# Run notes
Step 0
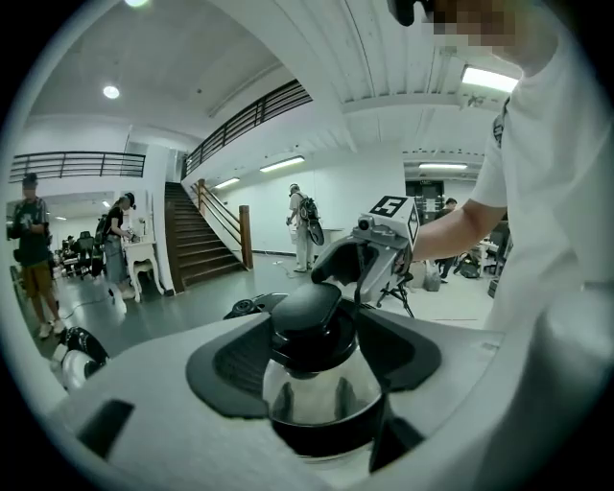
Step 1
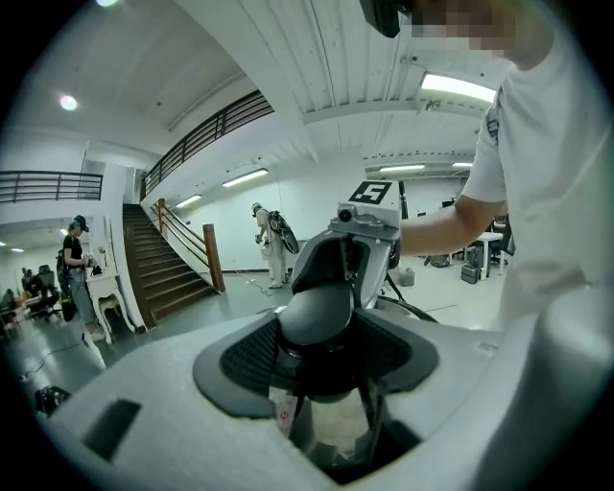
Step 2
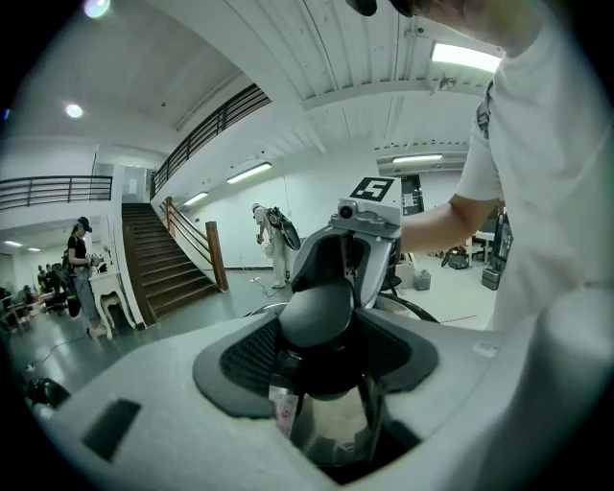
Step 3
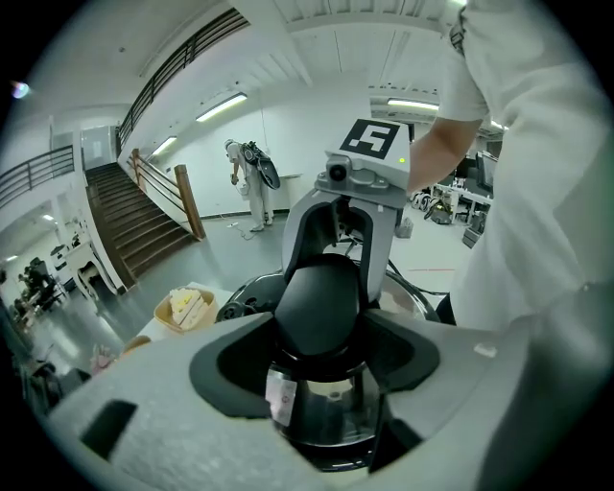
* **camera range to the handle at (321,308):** 0.10 m
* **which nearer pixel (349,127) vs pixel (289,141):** pixel (349,127)
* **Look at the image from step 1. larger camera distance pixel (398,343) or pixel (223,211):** pixel (223,211)
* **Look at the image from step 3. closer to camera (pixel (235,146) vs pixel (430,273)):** pixel (430,273)
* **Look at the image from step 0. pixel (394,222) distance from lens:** 0.20 m
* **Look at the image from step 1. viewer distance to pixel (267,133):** 2.02 m
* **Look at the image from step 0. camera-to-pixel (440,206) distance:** 3.86 m
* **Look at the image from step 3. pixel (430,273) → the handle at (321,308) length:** 1.89 m
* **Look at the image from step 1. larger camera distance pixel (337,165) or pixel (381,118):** pixel (337,165)
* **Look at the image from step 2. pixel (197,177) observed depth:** 2.89 m
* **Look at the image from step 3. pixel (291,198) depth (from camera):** 2.50 m
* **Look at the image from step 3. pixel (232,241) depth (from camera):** 2.09 m
